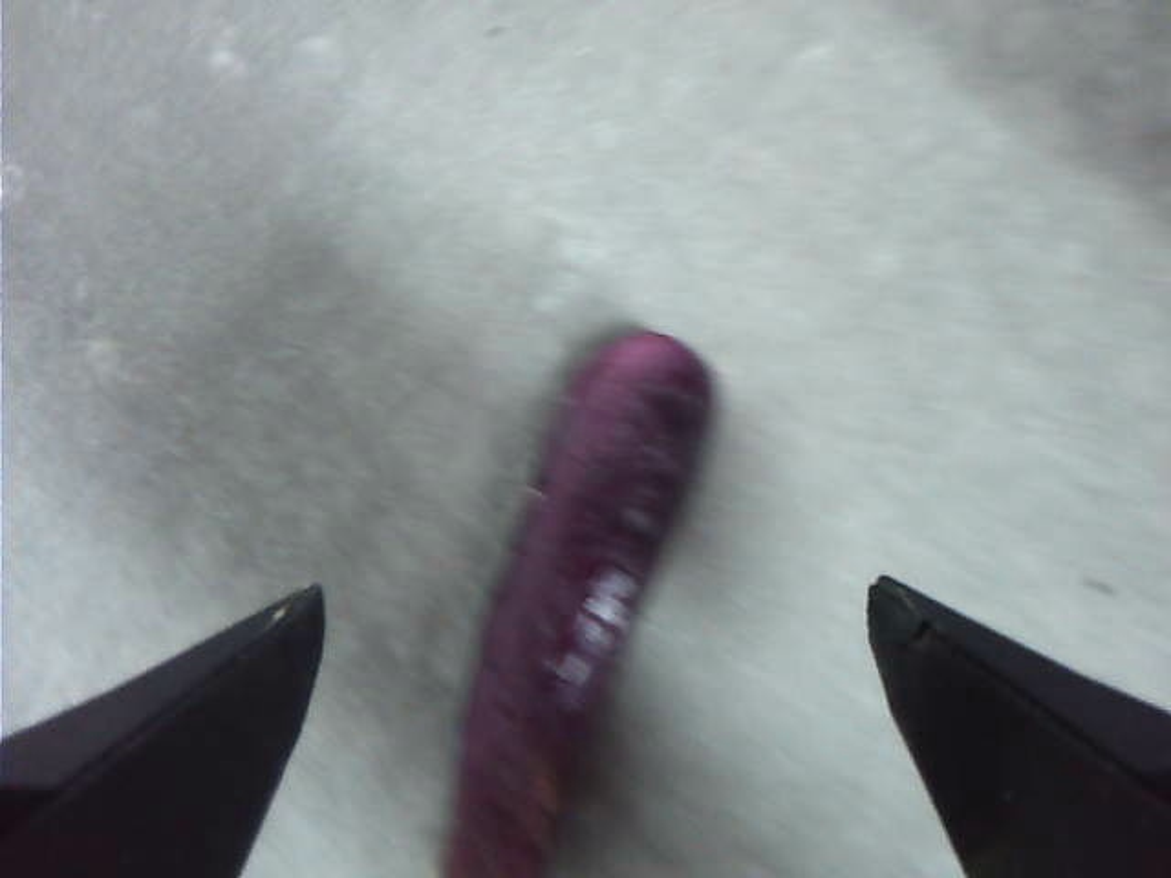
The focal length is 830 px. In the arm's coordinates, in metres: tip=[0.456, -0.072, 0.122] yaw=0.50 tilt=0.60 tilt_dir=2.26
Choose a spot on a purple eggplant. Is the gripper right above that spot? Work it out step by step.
Purple eggplant: pixel (632, 425)
Going straight down, the gripper lands at: (648, 618)
Gap right in the picture ≈ 0.000 m
Gap up in the picture ≈ 0.049 m
Picture right, in the arm's axes = (cos(yaw), sin(yaw)) = (cos(0.50), sin(0.50)) = (0.878, 0.479)
Picture up, in the arm's axes = (-sin(yaw), cos(yaw)) = (-0.479, 0.878)
Move = gap right * picture right + gap up * picture up = 0.000 * (0.878, 0.479) + 0.049 * (-0.479, 0.878) = (-0.023, 0.043) m
New position = tip + move = (0.456, -0.072) + (-0.023, 0.043) = (0.433, -0.029) m
Distance to move = sqrt((-0.023)^2 + 0.043^2) = 0.049 m
Lined up (within 0.02 m)? 0.049 >= 0.02, so no
